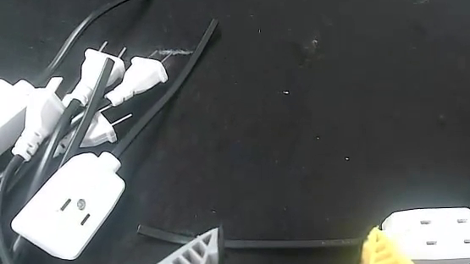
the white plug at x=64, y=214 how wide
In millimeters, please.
33
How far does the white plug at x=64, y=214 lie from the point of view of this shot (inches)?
7.3
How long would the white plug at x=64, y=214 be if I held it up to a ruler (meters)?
0.057
